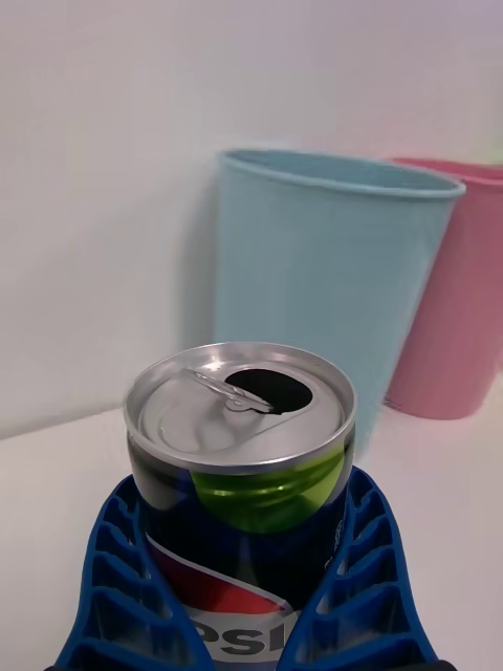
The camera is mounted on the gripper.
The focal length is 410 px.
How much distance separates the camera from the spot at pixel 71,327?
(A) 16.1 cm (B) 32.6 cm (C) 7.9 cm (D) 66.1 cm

(B)

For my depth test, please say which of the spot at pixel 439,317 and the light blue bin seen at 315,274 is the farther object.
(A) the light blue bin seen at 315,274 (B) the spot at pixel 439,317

(B)

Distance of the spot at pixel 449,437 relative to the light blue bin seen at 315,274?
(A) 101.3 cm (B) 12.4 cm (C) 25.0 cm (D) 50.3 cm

(C)

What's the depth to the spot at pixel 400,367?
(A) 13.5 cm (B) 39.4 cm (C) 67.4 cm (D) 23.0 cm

(B)

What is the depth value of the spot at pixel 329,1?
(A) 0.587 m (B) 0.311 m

(B)

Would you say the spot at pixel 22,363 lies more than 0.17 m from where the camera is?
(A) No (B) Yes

(B)

